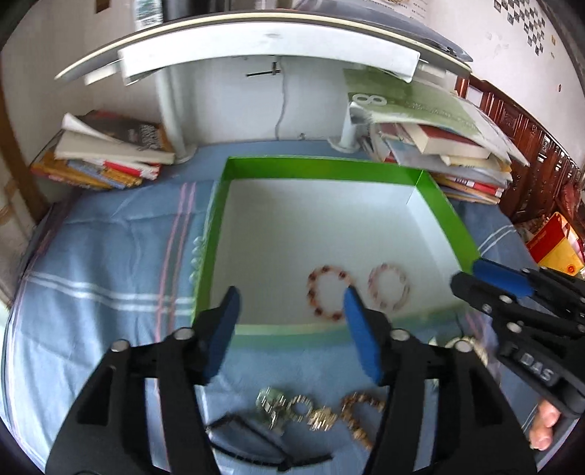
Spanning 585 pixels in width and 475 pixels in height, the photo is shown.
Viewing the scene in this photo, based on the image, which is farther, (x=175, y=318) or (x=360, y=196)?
(x=360, y=196)

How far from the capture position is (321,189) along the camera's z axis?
0.983ft

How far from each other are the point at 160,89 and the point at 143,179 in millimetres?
158

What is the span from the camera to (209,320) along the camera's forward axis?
83 mm

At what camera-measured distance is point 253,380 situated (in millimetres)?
173

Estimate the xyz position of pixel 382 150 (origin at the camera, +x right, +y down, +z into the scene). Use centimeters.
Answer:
(15.0, -14.3, 33.8)

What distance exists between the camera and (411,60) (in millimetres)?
130

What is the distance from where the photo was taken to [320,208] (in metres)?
0.31

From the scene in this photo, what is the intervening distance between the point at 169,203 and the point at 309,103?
1.105 feet

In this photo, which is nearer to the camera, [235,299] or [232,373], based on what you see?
[235,299]

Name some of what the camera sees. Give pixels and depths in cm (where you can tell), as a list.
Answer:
- pale pink bracelet (399, 275)
- red-yellow bag (555, 242)
- red-beaded bracelet (314, 279)
- white shelf (269, 45): 11.9 cm
- white floor (383, 235): 28.9 cm
- black hair tie (250, 439)

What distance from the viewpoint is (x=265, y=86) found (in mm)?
375

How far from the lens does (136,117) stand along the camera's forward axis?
35.0 cm

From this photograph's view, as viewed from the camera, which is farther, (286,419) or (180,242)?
(180,242)

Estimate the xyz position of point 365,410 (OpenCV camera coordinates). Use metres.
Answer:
(0.066, 0.157, 0.156)

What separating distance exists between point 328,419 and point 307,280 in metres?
0.14

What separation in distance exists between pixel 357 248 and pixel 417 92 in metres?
0.25

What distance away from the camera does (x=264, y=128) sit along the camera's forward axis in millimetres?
450
